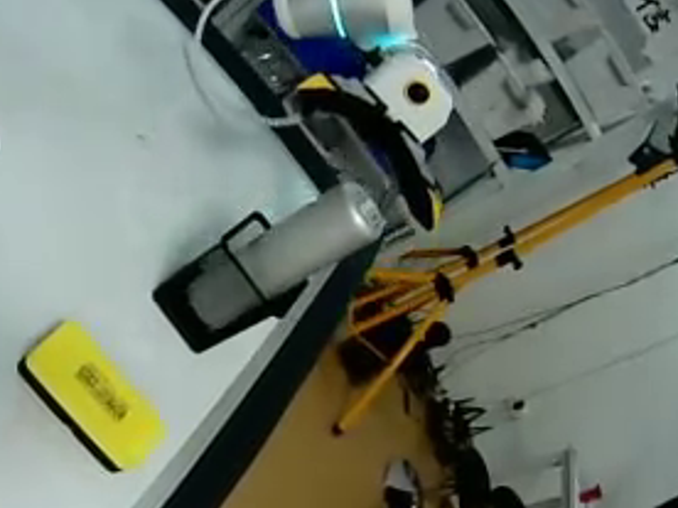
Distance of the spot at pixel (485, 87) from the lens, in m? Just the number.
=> 1.858
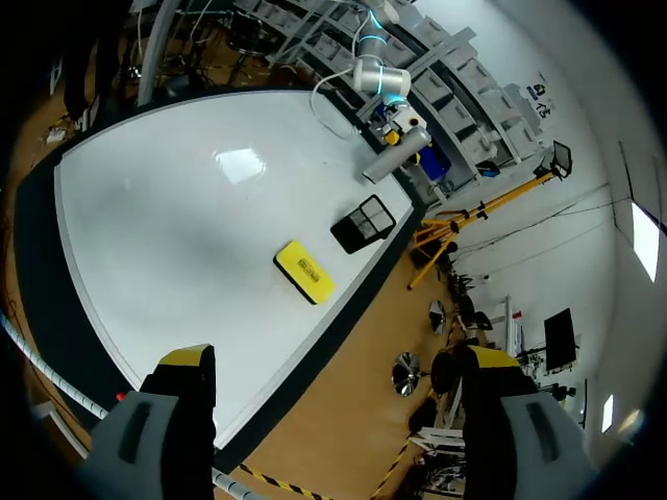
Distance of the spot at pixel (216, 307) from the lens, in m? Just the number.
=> 0.270
